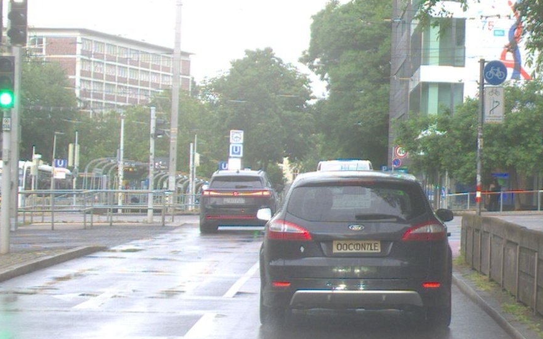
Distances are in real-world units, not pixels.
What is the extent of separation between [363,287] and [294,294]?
638mm

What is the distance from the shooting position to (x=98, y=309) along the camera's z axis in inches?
915

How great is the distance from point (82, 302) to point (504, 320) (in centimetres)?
504

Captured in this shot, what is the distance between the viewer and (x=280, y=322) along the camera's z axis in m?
18.9

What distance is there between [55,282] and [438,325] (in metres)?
10.6

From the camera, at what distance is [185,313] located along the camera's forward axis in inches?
742

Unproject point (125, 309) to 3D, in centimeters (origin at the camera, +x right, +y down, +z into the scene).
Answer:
(-160, 153, 2351)

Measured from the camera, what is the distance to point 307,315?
743 inches

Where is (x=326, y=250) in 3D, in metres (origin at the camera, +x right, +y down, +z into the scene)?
(0.48, 0.71, 18.76)

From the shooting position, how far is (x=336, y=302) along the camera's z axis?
61.4ft

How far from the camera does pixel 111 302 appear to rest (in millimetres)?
24305

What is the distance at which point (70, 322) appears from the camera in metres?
21.0

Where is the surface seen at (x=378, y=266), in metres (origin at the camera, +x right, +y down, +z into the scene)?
(0.95, 0.85, 18.70)

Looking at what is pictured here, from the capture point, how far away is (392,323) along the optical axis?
1899 centimetres

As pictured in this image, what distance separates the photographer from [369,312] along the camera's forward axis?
1879 centimetres
